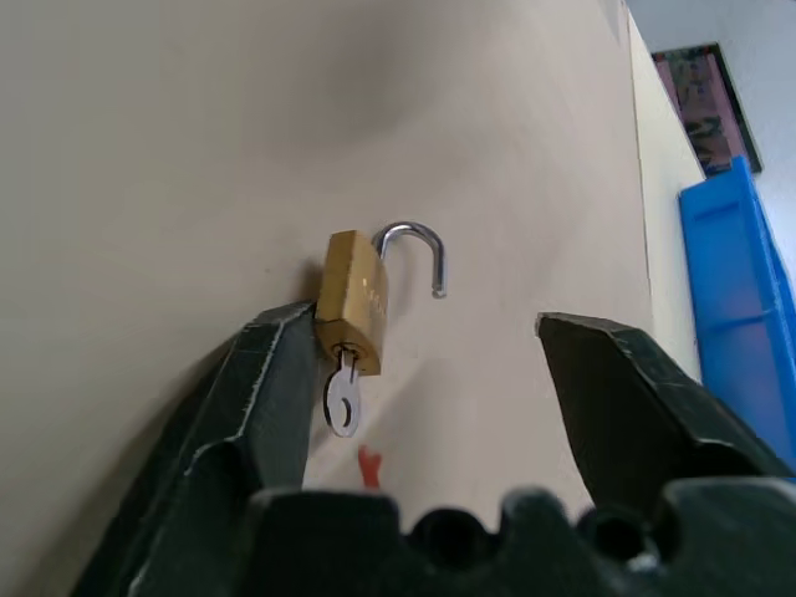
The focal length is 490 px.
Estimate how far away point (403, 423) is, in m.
0.124
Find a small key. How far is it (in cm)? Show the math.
Position in the image: (341, 394)
Opposite edges: (342, 350), (342, 435)
Size in pixels = 435 - 350 = 85 px
Physical size ≈ 1.7 cm
Distance from the camera = focal length · physical size / size in pixels = 490 · 1.7 / 85 = 9.8 cm
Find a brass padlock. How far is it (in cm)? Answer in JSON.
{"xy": [352, 301], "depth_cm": 9.9}
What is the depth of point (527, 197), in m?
0.219
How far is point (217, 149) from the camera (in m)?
0.105
